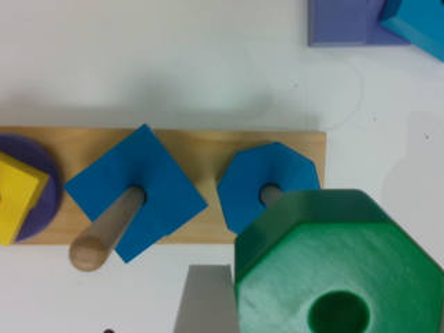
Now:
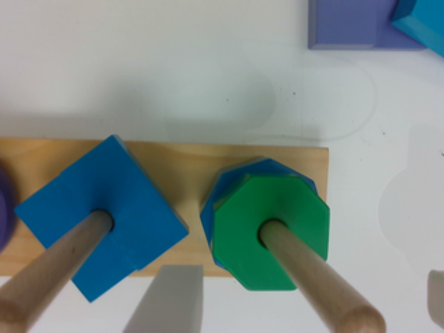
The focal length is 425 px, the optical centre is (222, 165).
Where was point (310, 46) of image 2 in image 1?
[309, 44]
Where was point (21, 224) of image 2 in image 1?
[67, 199]
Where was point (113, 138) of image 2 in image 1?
[145, 126]
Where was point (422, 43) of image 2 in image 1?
[407, 40]
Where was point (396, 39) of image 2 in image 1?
[384, 36]
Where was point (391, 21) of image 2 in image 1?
[380, 21]
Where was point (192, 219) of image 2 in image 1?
[209, 195]
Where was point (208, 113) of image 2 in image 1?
[222, 103]
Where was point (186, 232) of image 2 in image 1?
[205, 204]
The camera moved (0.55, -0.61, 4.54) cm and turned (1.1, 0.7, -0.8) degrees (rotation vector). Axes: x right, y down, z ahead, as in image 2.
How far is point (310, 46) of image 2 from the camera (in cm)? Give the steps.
Match in image 1: (309, 44)
Lens distortion: small
Corrected for the turn = (309, 44) rotated by (-1.1, -0.7, 0.8) degrees = (305, 54)
Shift in y = 54 - 46 = 8 px, too small to triangulate
Depth by eye ≈ 28.5 cm
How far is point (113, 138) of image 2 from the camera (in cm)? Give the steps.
Match in image 1: (145, 126)
Lens distortion: small
Corrected for the turn = (145, 126) rotated by (-1.1, -0.7, 0.8) degrees = (140, 133)
Shift in x = 140 - 113 = 27 px
Pixels from centre = 140 - 222 = -82 px
Depth = (focal length * move right - pixels from centre * move ahead) / shift = (425 * 0.55 - (-82) * 4.54) / 27 = (233.75 - (-372.28)) / 27 = 606.03 / 27 = 22.4 cm
